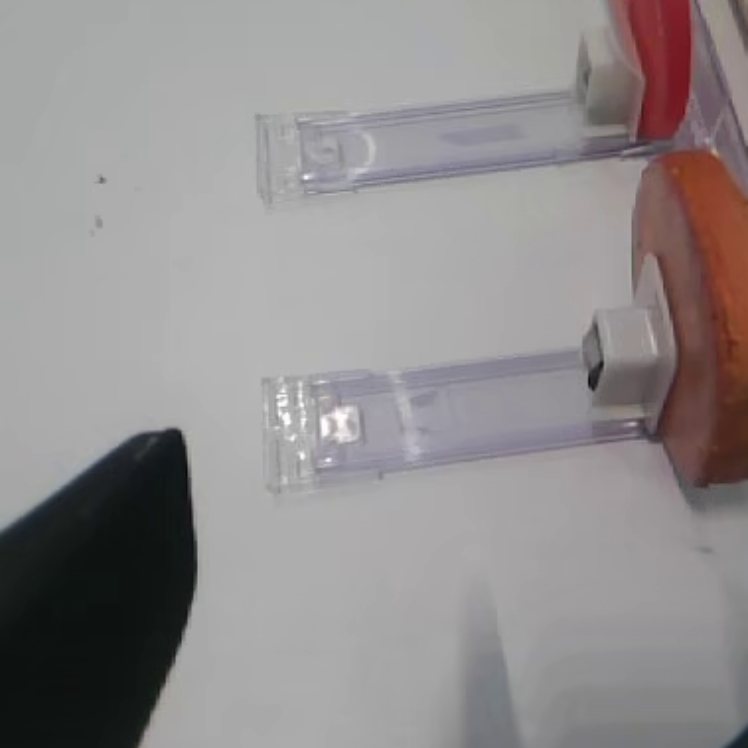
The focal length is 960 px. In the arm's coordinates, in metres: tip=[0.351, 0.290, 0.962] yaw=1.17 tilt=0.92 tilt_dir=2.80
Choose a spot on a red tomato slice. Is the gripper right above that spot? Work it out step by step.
Red tomato slice: pixel (656, 22)
Spot straight below the gripper: (513, 679)
Gap right in the picture ≈ 0.056 m
Gap up in the picture ≈ 0.194 m
Picture right, in the arm's axes = (cos(yaw), sin(yaw)) = (cos(1.17), sin(1.17)) = (0.390, 0.921)
Picture up, in the arm's axes = (-sin(yaw), cos(yaw)) = (-0.921, 0.390)
Move = gap right · picture right + gap up · picture up = 0.056 · (0.390, 0.921) + 0.194 · (-0.921, 0.390) = (-0.157, 0.127) m
Goal = tip + move = (0.351, 0.290) + (-0.157, 0.127) = (0.194, 0.417) m
Distance to move = √((-0.157)² + 0.127²) = 0.202 m
Lined up (within 0.02 m)? 0.202 ≥ 0.02, so no
